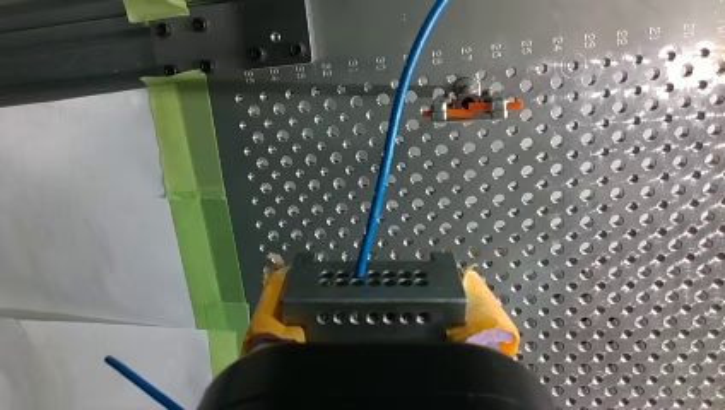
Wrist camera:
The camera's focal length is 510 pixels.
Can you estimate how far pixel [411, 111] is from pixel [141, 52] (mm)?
215
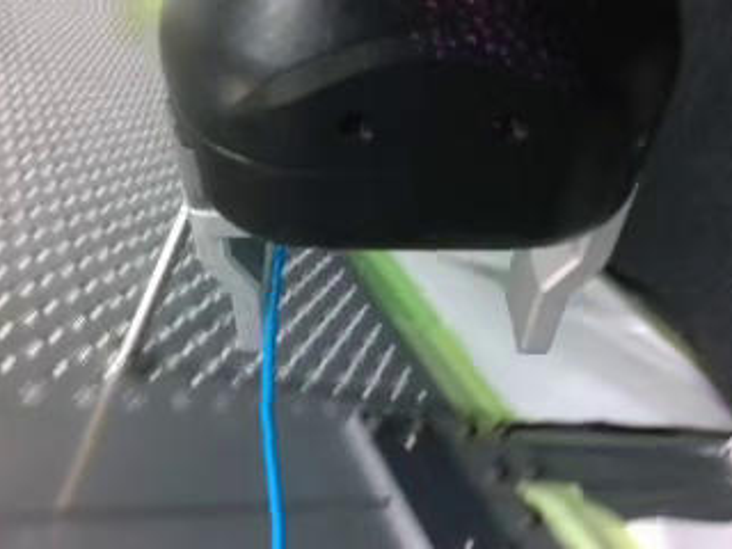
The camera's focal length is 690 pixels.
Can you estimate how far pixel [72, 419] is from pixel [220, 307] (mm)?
124
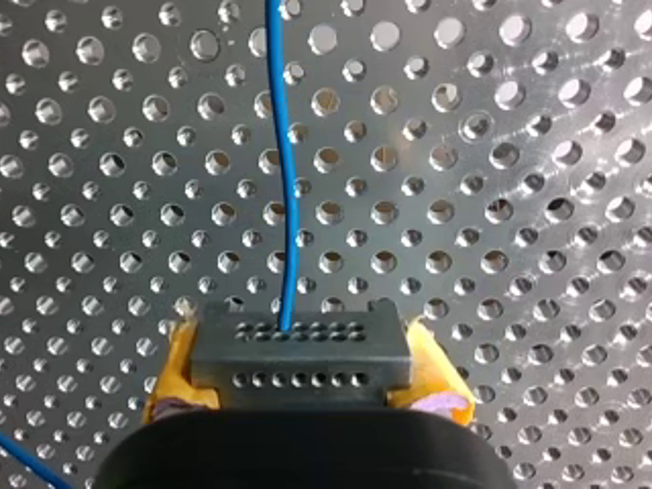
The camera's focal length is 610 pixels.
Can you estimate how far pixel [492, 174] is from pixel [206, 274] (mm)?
114
